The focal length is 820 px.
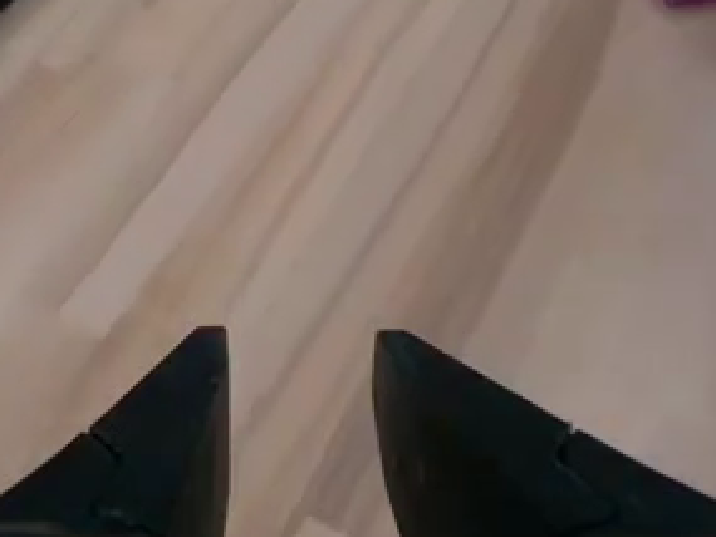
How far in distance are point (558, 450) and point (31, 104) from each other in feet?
1.106

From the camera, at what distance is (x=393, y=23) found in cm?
39.5

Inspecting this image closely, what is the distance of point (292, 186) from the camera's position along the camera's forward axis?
341 mm

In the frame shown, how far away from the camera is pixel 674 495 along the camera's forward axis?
0.068m

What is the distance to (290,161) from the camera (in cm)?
34.7

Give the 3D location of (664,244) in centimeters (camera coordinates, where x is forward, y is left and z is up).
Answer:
(34.0, -11.7, 1.0)

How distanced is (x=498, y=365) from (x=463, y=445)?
0.766 feet

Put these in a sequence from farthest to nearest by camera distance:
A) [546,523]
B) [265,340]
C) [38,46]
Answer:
[38,46] → [265,340] → [546,523]

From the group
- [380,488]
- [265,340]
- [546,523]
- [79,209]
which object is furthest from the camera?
[79,209]

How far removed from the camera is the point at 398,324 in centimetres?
31.2

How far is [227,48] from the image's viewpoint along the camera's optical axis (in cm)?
37.9

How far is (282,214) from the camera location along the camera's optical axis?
1.092 feet

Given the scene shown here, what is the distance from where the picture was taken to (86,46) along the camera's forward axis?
14.74 inches

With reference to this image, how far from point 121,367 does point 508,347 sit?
14.2 centimetres

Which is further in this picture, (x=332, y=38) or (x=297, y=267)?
(x=332, y=38)

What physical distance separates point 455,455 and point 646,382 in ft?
0.809

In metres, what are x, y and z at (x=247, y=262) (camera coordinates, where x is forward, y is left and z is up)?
(0.320, 0.044, 0.003)

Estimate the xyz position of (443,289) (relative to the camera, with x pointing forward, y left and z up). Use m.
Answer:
(0.322, -0.031, -0.008)

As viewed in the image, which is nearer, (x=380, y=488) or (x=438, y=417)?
(x=438, y=417)

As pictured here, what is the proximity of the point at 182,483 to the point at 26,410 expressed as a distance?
0.243 m

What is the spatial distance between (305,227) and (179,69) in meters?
0.106

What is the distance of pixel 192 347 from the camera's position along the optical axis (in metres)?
0.096

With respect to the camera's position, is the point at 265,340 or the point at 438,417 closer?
the point at 438,417
